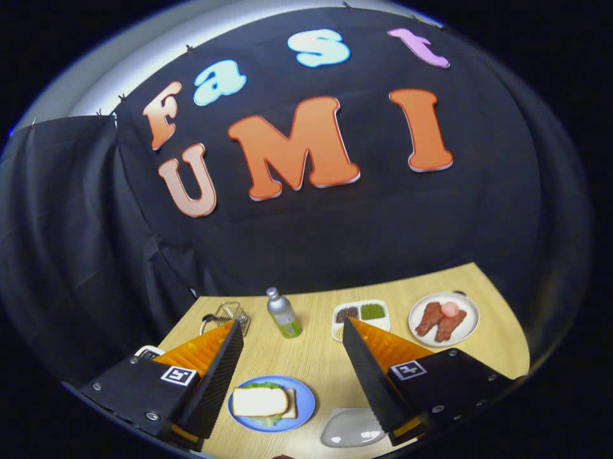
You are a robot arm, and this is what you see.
Between the small green bottle at (283, 312) and the surface at (359, 141), what's the distance? No need to be exact.
21 in
Work out how far the small green bottle at (283, 312) is from the camera's viewpoint. No need to be exact.
19 in
depth check: the surface at (203, 265) vs the surface at (359, 141), which is farther
the surface at (203, 265)
Compute the depth of the surface at (343, 300) in camera coordinates. No need to be exact.
26 in
